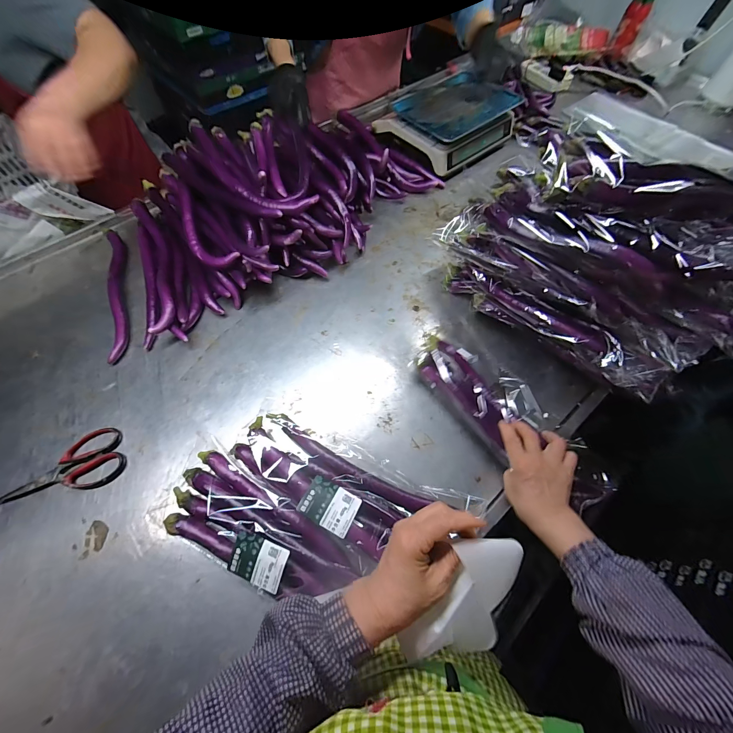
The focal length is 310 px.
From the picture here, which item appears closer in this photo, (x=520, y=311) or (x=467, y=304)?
(x=520, y=311)

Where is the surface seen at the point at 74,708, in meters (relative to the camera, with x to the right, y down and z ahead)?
(-0.380, 0.445, 0.406)

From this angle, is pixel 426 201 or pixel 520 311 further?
pixel 426 201

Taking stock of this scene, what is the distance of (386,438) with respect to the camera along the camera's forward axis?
0.56 meters

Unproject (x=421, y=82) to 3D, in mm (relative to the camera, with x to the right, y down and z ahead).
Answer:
(198, -1030, 1135)

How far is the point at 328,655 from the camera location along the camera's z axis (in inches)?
10.01

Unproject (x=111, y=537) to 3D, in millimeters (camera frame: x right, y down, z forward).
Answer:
(-402, 270, 492)

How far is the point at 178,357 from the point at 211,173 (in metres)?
0.40

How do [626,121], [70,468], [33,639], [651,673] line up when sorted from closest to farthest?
[651,673], [33,639], [70,468], [626,121]

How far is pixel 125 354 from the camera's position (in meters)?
0.65

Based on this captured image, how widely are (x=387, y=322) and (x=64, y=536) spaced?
663mm

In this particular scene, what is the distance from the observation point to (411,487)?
50.9cm

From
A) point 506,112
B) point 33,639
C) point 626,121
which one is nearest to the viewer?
point 33,639

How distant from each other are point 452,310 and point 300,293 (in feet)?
1.17

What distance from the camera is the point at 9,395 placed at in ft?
1.97

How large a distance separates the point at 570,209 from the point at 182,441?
74.1 cm

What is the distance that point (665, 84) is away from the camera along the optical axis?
1.15m

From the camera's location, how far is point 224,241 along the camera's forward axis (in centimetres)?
64.9

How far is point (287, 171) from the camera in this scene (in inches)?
28.58

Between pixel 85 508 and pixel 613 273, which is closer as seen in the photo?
pixel 613 273

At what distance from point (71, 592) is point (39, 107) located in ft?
2.58

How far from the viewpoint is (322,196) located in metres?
0.70

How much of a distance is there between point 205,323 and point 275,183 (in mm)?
348
